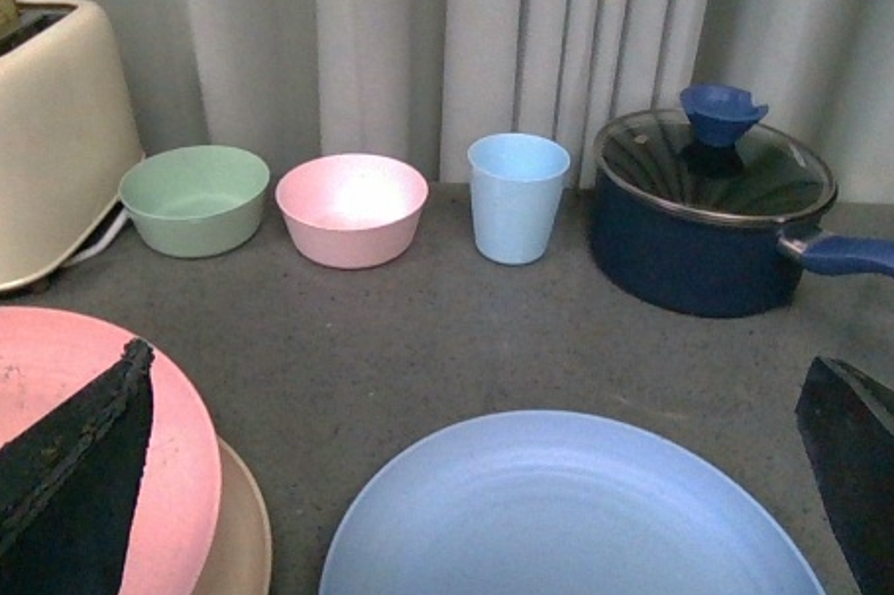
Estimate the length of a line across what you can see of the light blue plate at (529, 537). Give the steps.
Physical size ~ 21.1 cm
Opposite edges: (335, 538), (786, 538)
Apparent size = 786 - 335 = 451 px
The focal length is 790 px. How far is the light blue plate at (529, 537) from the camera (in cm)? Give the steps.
Distance from the camera = focal length * physical size / apparent size = 790 * 21.1 / 451 = 37.0 cm
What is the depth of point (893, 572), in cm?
8.4
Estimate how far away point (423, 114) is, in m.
0.710
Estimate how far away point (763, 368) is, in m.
0.505
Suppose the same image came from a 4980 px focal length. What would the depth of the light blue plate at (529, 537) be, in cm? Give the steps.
Distance from the camera = focal length * physical size / apparent size = 4980 * 21.1 / 451 = 233.0 cm
